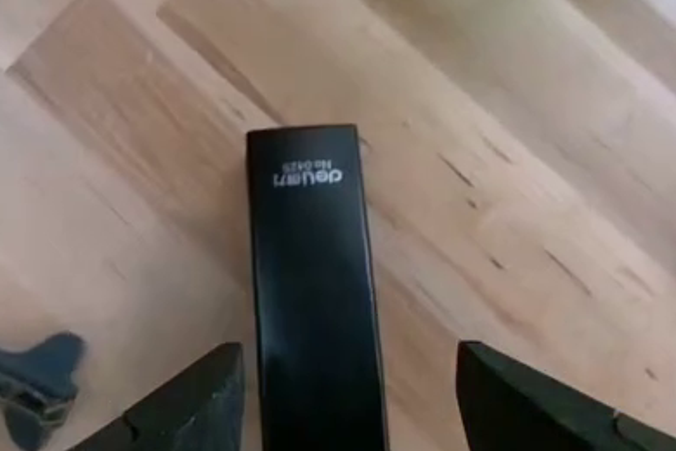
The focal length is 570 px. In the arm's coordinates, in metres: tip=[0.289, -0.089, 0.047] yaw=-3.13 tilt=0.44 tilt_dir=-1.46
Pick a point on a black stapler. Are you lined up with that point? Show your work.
Black stapler: pixel (312, 302)
Spot straight below the gripper: (355, 356)
Offset right in the image ≈ -0.010 m
Offset up in the image ≈ 0.012 m
Image right, in the arm's axes = (cos(yaw), sin(yaw)) = (cos(-3.13), sin(-3.13)) = (-1.000, -0.012)
Image up, in the arm's axes = (-sin(yaw), cos(yaw)) = (0.012, -1.000)
Move = offset right × image right + offset up × image up = -0.010 × (-1.000, -0.012) + 0.012 × (0.012, -1.000) = (0.010, -0.012) m
Goal = tip + move = (0.289, -0.089) + (0.010, -0.012) = (0.299, -0.101) m
Length of the move = √(0.010² + (-0.012)²) = 0.016 m
Lined up (within 0.02 m)? 0.016 < 0.02, so yes
